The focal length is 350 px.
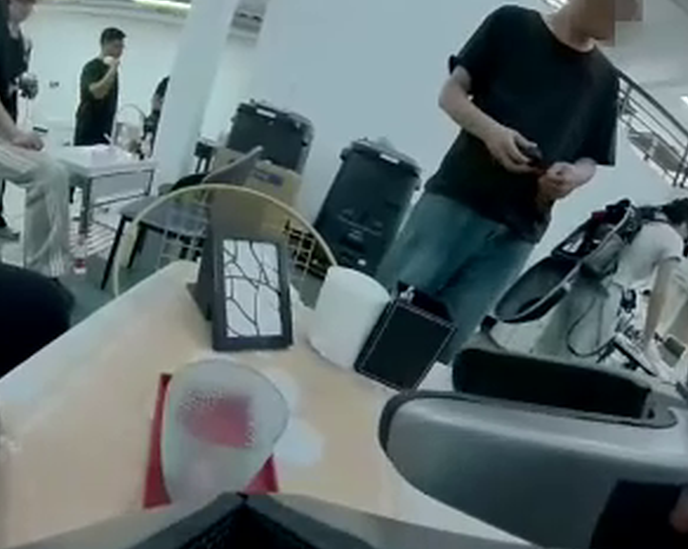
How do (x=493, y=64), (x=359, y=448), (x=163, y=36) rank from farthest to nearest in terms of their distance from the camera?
1. (x=163, y=36)
2. (x=493, y=64)
3. (x=359, y=448)

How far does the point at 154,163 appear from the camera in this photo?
6.475ft

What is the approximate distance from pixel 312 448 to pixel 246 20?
16.115ft

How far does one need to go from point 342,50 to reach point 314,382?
10.137 feet

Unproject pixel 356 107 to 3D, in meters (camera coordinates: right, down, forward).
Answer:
(0.148, -1.371, 2.909)

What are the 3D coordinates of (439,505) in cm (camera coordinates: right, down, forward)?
(10.6, 22.2, 31.8)

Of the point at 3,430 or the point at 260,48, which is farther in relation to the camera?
the point at 260,48

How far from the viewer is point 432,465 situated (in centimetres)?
8.3

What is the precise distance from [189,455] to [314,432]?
7.12 inches

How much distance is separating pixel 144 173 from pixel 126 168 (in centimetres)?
21.3

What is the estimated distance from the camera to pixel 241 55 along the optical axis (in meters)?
3.82

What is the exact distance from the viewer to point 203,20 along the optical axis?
6.588 feet

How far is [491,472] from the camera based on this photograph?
75mm

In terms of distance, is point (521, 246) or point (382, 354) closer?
point (382, 354)

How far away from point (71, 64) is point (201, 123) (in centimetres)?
349.4

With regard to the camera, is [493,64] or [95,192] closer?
[493,64]

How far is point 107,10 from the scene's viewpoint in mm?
3584

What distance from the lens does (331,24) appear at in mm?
2738

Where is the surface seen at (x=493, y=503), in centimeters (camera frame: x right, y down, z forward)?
(3.8, 5.2, 7.5)

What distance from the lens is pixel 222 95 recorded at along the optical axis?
382.6 centimetres

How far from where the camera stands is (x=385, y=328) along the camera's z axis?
44.7cm

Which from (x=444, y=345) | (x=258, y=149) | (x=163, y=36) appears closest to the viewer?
(x=444, y=345)

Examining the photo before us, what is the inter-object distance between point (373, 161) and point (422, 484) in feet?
8.38
